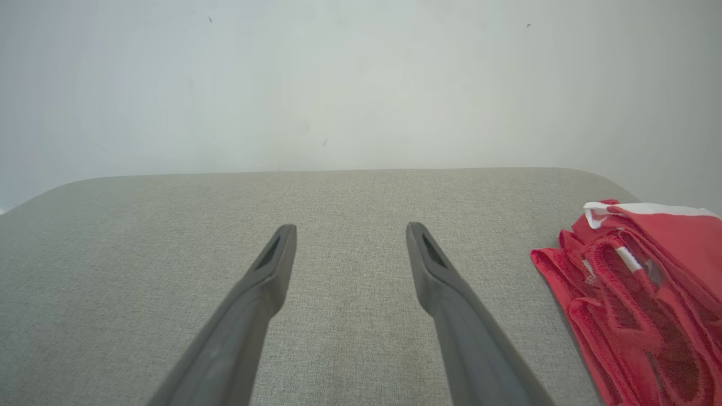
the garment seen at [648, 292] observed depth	0.17m
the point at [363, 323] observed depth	0.22m
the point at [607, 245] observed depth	0.19m
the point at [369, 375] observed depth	0.19m
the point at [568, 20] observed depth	0.45m
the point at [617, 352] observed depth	0.18m
